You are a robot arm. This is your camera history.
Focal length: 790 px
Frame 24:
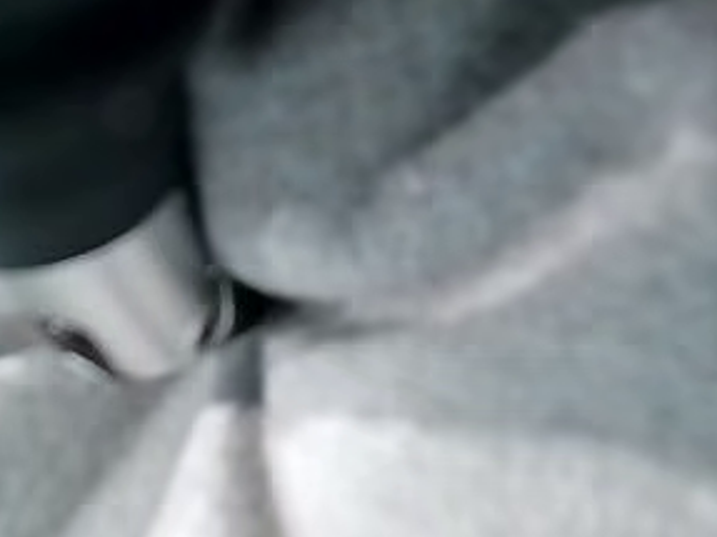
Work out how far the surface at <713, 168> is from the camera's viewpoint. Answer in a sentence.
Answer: The surface at <713, 168> appears at a camera distance of 5.9 centimeters.
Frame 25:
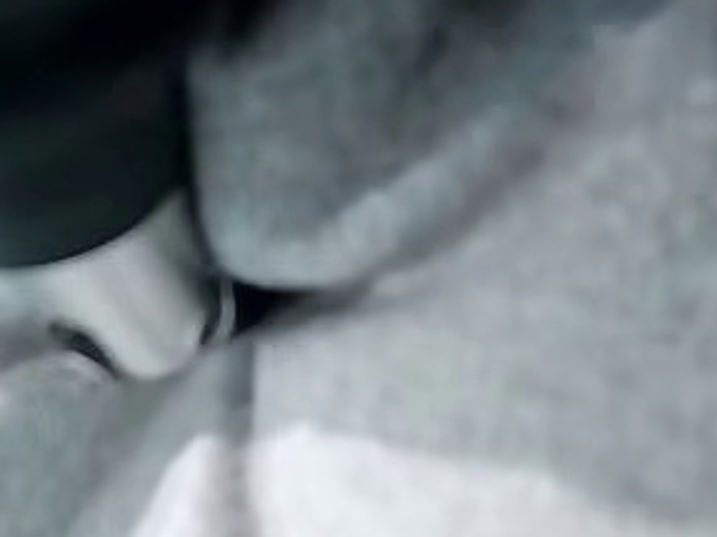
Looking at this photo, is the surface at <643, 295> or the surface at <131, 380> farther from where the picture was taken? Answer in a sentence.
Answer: Between the surface at <643, 295> and the surface at <131, 380>, the more distant from the lens is the surface at <131, 380>.
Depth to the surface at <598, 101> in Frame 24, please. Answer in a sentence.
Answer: The surface at <598, 101> in Frame 24 sits 6.2 centimeters from the camera.
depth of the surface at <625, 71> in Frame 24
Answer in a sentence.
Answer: Along the camera's viewing axis, the surface at <625, 71> in Frame 24 is 6.2 centimeters out.
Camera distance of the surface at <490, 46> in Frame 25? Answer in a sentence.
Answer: The scene depth at the surface at <490, 46> in Frame 25 is 6.4 centimeters.
